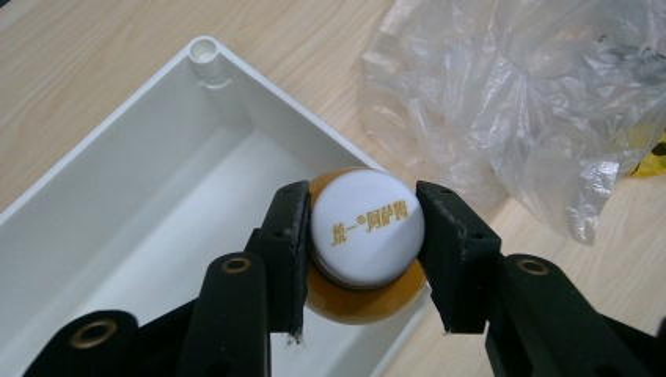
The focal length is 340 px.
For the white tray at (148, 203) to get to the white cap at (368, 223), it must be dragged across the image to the right.
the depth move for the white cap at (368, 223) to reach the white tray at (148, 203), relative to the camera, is farther
